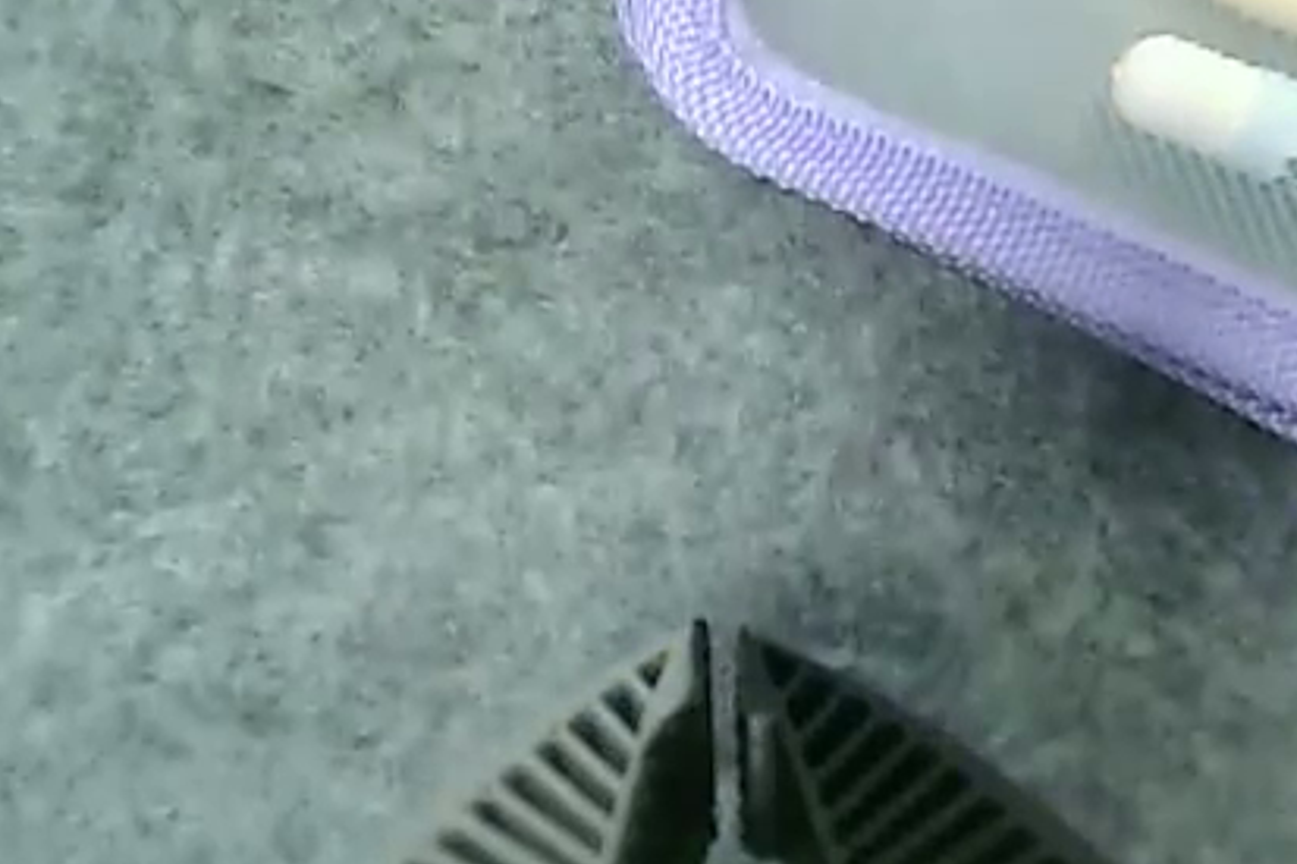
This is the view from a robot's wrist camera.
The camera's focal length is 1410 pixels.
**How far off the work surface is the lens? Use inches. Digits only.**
6.0

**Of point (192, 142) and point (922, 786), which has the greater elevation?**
point (922, 786)

